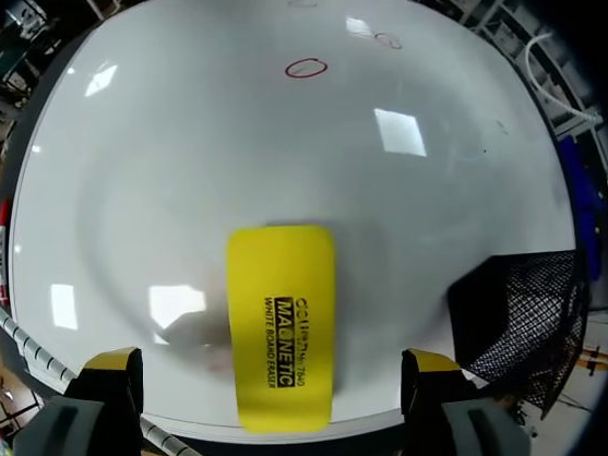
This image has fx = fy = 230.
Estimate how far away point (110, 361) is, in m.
0.066
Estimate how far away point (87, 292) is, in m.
0.131
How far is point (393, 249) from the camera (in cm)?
12.8
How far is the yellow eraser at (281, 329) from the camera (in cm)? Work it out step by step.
Real size ≈ 4.8 cm
Edges: (230, 329), (334, 329)
Size in the image = 334 − 230 = 104 px
Distance = focal length × real size ÷ size in the image = 230 × 4.8 ÷ 104 = 10.6 cm
